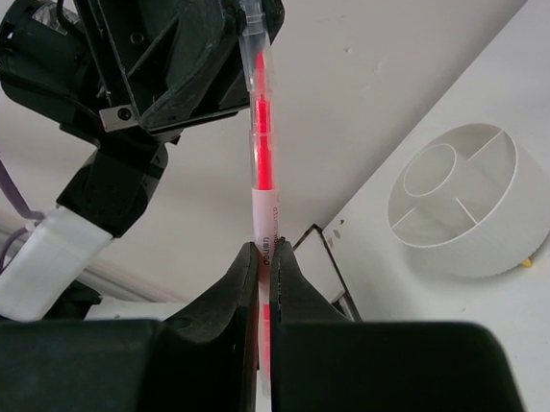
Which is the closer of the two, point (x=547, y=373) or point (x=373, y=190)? point (x=547, y=373)
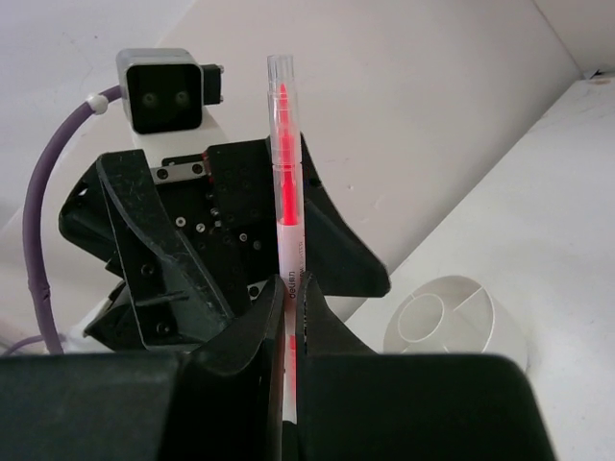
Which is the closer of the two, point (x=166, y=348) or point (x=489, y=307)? point (x=166, y=348)
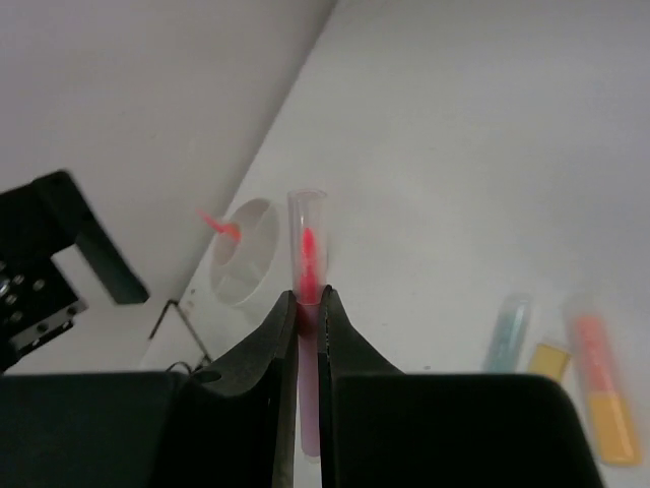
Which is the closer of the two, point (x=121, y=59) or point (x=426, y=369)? point (x=426, y=369)
